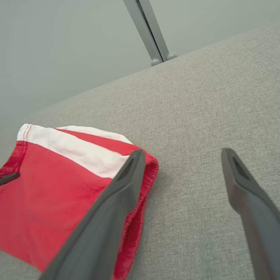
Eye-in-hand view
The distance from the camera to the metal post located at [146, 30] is 680 mm.
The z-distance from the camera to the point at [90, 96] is 442 mm.
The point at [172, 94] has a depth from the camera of 298 mm.
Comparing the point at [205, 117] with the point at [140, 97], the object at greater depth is the point at [140, 97].
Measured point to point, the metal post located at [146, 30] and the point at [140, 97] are 467 mm apart.
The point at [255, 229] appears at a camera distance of 60 mm.
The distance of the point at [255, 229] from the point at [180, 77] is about 301 mm.
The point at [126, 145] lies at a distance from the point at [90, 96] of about 239 mm.
